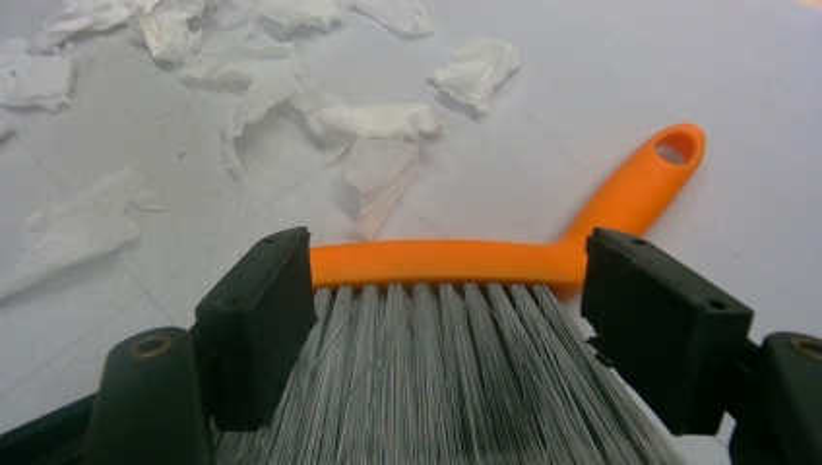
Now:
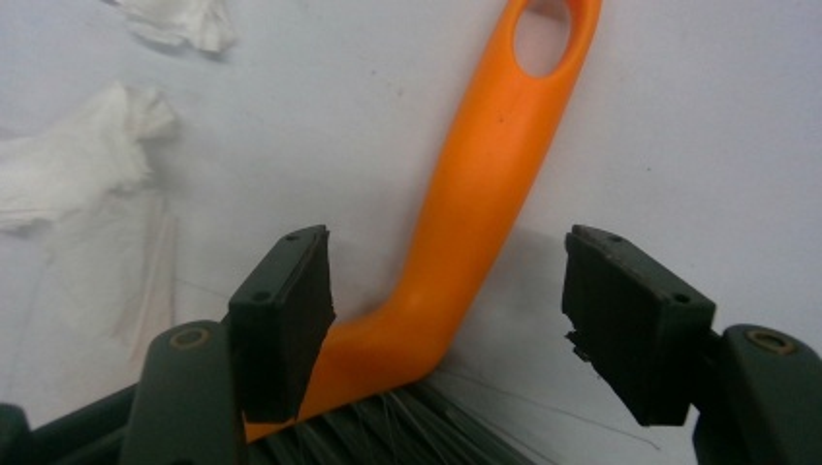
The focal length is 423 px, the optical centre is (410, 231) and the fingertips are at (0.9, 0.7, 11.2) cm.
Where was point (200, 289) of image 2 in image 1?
[410, 212]
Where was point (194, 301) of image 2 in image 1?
[402, 217]
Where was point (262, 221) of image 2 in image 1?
[468, 194]
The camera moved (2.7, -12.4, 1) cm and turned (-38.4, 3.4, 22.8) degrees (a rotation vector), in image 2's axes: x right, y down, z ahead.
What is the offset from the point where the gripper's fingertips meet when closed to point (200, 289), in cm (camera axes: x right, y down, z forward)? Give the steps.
Same point in image 1: (410, 212)
Lens distortion: small
With the camera's turn undone = (410, 212) rotated by (38.4, -3.4, -22.8) degrees = (301, -118)
Disparity in y = -118 - 289 = -407 px
Pixels from centre = -118 - 231 = -349 px
Depth = (focal length · move down - pixels from centre · move ahead) / disparity = (423 · (-12.4) - (-349) · 1) / (-407) = (-5245.2 - (-349)) / (-407) = -4896.2 / (-407) = 12.0 cm
Right of the camera = (x - centre x) · depth / focal length = (200 - 410) · 12.0 / 423 = -6.0 cm
Down from the camera = (y - centre y) · depth / focal length = (289 - 231) · 12.0 / 423 = 1.6 cm
From the fingertips = (right, down, depth) - fingertips = (-6.0, 1.6, 12.0) - (0.9, 0.7, 11.2) = (-6.9, 0.9, 0.8) cm
Between the fingers? no
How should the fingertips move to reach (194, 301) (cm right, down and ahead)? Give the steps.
Same point in image 1: (402, 217)
Lens distortion: small
With the camera's turn undone = (402, 217) rotated by (38.4, -3.4, -22.8) degrees = (295, -105)
Disparity in y = -105 - 301 = -406 px
Pixels from centre = -105 - 231 = -336 px
Depth = (focal length · move down - pixels from centre · move ahead) / disparity = (423 · (-12.4) - (-336) · 1) / (-406) = (-5245.2 - (-336)) / (-406) = -4909.2 / (-406) = 12.1 cm
Right of the camera = (x - centre x) · depth / focal length = (194 - 410) · 12.1 / 423 = -6.2 cm
Down from the camera = (y - centre y) · depth / focal length = (301 - 231) · 12.1 / 423 = 2.0 cm
From the fingertips = (right, down, depth) - fingertips = (-6.2, 2.0, 12.1) - (0.9, 0.7, 11.2) = (-7.1, 1.3, 0.9) cm
Between the fingers? no
